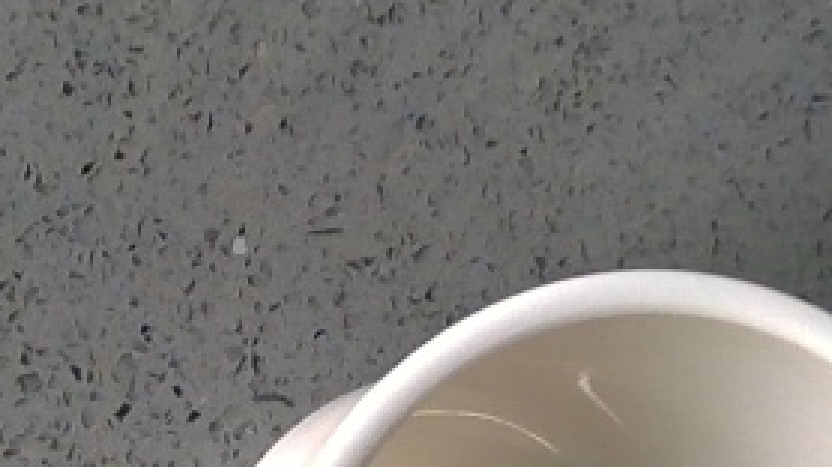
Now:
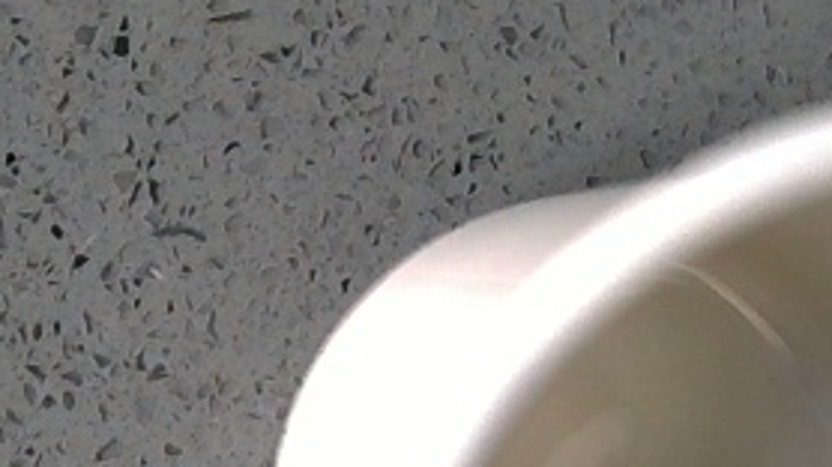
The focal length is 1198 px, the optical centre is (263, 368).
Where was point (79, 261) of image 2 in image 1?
[192, 416]
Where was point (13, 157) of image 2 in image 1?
[146, 328]
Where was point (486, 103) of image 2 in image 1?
hidden
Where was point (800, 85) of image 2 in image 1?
hidden
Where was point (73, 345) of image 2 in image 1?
out of view
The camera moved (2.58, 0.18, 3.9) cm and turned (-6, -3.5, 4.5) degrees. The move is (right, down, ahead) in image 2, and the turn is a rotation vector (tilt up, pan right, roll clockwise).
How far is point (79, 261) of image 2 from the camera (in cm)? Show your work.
In image 1: (192, 416)
Lens distortion: small
Without the rotation = (192, 416) rotated by (6, 3.5, -4.5) degrees = (264, 293)
Parallax in x = 264 - 79 = 185 px
Pixels from centre = 264 - 263 = 1 px
Depth = (focal length * move right - pixels from centre * move ahead) / parallax = (1198 * 2.58 - 1 * 3.9) / 185 = (3090.84 - 3.9) / 185 = 3086.94 / 185 = 16.7 cm
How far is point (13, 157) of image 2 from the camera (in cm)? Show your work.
In image 1: (146, 328)
Lens distortion: small
Without the rotation = (146, 328) rotated by (6, 3.5, -4.5) degrees = (211, 209)
Parallax in x = 211 - 13 = 198 px
Pixels from centre = 211 - 263 = -52 px
Depth = (focal length * move right - pixels from centre * move ahead) / parallax = (1198 * 2.58 - (-52) * 3.9) / 198 = (3090.84 - (-202.8)) / 198 = 3293.64 / 198 = 16.6 cm
